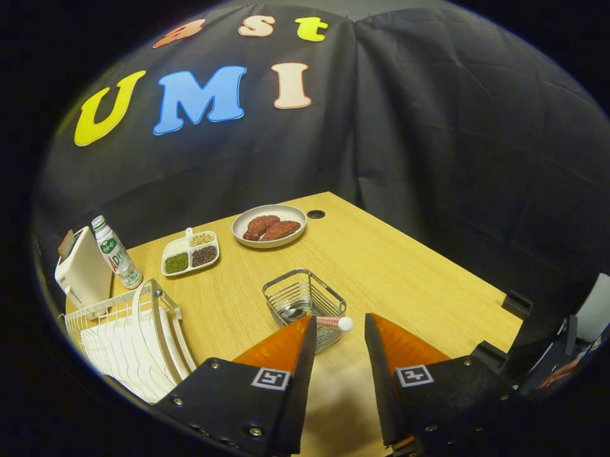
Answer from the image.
The distance from the camera to the light wooden table at 412,279 is 12.7 inches.
Seen from the camera, the white divided tray at 190,253 lies at a depth of 17.8 inches.
For the point at 368,360 versus the point at 338,219, the deeper object is the point at 338,219.
The actual distance between the white divided tray at 190,253 and the light wooden table at 412,279 is close to 19.2 inches.
The point at 384,275 appears at a camera distance of 13.6 inches.
